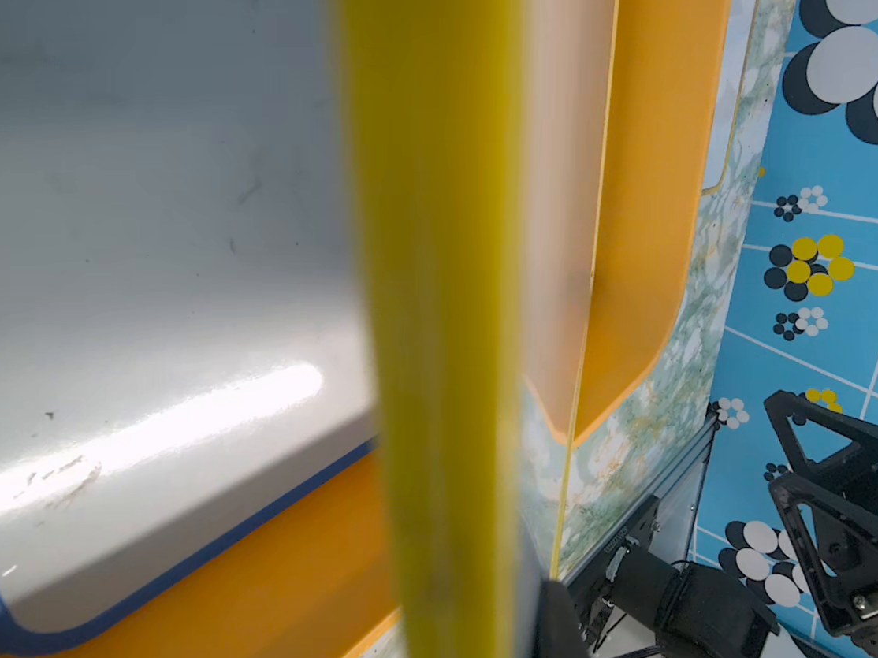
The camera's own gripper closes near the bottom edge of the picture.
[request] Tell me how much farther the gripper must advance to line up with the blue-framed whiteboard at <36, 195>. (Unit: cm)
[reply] 5.2 cm
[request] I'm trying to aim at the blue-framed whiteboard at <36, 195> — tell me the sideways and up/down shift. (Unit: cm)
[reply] Left by 9.9 cm, then up by 5.7 cm
